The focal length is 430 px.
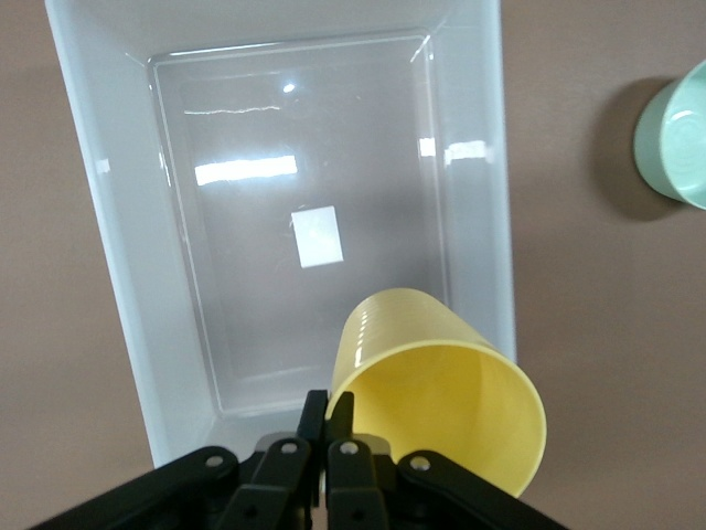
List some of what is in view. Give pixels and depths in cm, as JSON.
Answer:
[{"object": "cup", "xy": [441, 387], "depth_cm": 21.0}]

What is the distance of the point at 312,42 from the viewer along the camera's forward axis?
12.77 inches

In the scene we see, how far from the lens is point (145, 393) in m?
0.27

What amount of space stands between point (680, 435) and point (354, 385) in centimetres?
38.7

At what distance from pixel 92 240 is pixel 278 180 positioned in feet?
0.51

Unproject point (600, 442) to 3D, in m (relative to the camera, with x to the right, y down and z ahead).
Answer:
(0.234, 0.165, 0.405)

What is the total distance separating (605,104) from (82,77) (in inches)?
14.89

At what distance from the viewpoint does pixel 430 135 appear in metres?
0.34

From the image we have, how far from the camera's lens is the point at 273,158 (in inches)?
13.28

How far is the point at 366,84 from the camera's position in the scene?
333mm

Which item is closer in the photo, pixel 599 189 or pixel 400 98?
pixel 400 98

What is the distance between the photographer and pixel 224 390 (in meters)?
0.37

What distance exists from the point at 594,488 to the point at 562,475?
0.04 m

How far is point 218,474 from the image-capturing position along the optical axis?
0.11 meters

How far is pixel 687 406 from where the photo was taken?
1.332 feet

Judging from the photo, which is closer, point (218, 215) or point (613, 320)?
point (218, 215)

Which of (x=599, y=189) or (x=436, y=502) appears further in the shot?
(x=599, y=189)

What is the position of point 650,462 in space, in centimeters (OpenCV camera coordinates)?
(28.7, 18.7, 41.3)
